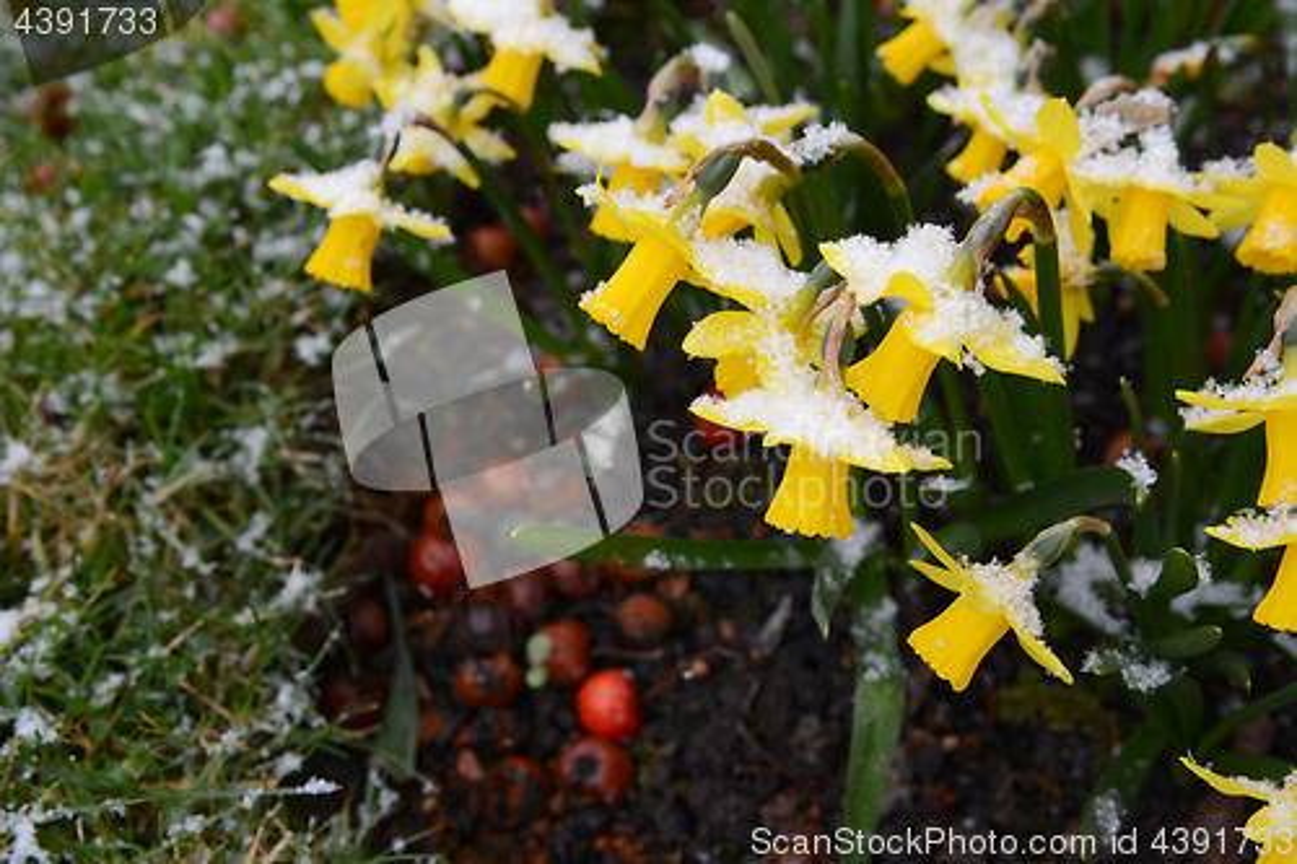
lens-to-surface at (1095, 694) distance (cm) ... 34.8
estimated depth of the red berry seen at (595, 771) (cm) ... 34.8
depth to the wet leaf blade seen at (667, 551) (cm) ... 30.7
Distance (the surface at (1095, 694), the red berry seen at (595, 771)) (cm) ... 14.8
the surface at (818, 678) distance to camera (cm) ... 36.0
